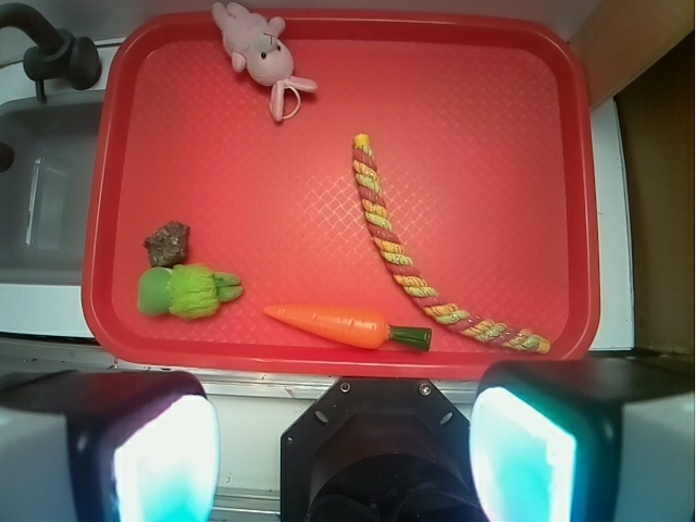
**Question:** How far is the spot at [455, 79] from me, looking through this camera?
**Answer:** 30.4 cm

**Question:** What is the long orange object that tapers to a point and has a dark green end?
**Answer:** A toy carrot

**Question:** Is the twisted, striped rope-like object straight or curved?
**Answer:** Gently curved

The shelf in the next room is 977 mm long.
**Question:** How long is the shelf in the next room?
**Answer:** The shelf in the next room is 977 mm long.

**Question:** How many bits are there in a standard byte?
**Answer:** Eight bits

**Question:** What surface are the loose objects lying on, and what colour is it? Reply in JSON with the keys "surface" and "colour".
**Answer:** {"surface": "tray", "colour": "red"}

